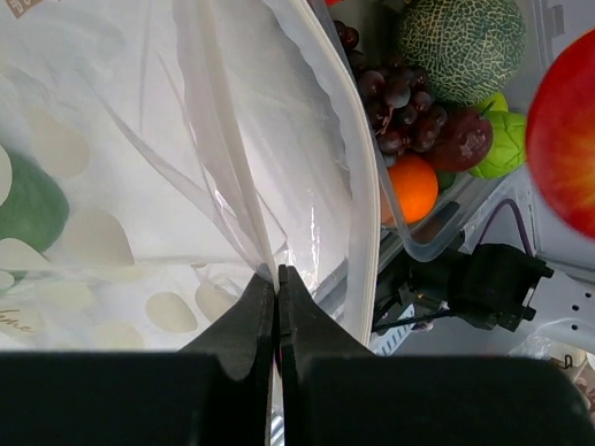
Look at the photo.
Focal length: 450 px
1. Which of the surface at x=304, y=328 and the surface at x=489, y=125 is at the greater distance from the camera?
surface at x=489, y=125
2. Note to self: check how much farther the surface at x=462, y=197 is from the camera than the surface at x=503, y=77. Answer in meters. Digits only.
0.087
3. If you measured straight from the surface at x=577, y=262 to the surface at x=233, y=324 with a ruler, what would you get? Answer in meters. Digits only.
0.861
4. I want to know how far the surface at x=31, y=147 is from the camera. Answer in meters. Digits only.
0.259
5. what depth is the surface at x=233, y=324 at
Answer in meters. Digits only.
0.093
